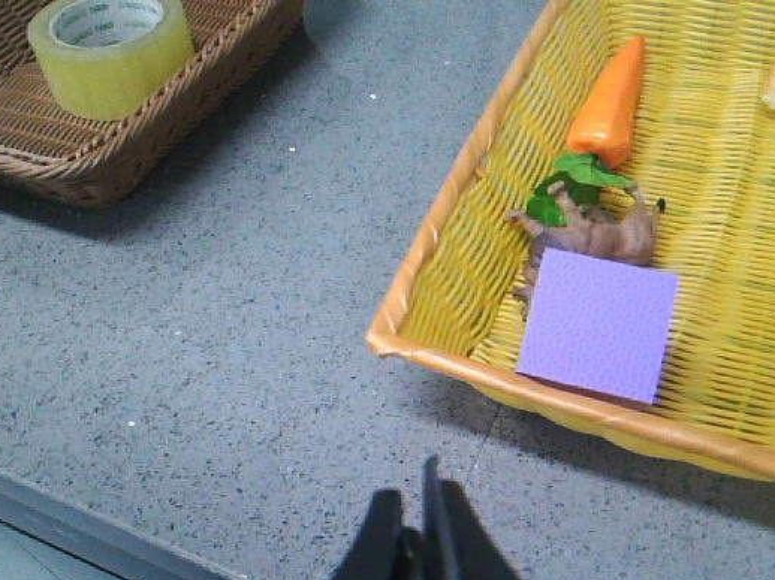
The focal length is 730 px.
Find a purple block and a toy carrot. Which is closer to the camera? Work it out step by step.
Purple block: at (600, 314), depth: about 32.5 cm
Toy carrot: at (600, 130), depth: about 45.6 cm
Compare the depths: 32.5 < 45.6
Closer to the camera: purple block
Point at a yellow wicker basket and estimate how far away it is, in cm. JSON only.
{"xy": [774, 235], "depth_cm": 44.6}
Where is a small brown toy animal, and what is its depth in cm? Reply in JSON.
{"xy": [627, 239], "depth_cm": 41.5}
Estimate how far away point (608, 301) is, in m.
0.326
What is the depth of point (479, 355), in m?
0.396
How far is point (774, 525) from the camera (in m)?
0.339
